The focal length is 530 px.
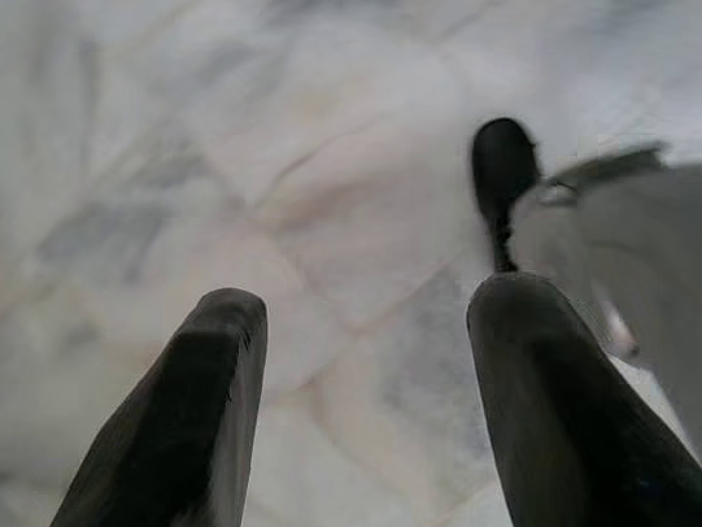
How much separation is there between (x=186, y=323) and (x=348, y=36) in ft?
1.808

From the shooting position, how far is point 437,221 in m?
0.596

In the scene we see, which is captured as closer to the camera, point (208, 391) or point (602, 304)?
point (208, 391)

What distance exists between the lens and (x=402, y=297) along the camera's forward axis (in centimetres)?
61.3

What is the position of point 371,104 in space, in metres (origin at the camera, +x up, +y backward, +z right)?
(0.172, -0.581, 0.022)

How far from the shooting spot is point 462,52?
22.17 inches

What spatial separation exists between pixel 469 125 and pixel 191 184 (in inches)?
12.57

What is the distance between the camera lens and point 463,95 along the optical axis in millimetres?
570

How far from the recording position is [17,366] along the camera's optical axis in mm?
761

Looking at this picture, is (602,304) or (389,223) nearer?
(602,304)

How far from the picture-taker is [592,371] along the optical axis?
69 millimetres

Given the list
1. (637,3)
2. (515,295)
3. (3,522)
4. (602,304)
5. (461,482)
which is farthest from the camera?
(3,522)

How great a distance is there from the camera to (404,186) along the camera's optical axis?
0.593 meters

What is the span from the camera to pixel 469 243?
595 mm

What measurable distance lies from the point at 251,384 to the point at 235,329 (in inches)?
0.50

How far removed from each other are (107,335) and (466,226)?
48.0 cm

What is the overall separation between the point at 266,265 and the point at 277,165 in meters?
0.116

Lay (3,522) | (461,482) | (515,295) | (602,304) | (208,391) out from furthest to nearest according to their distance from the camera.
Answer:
(3,522)
(461,482)
(602,304)
(515,295)
(208,391)

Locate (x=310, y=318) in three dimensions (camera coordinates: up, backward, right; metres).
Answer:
(-0.066, -0.628, -0.048)

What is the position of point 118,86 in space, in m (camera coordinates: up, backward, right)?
(0.204, -0.604, -0.267)

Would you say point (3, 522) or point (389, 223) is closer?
point (389, 223)

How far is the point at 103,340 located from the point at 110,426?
2.314 feet

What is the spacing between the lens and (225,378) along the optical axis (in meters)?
0.067
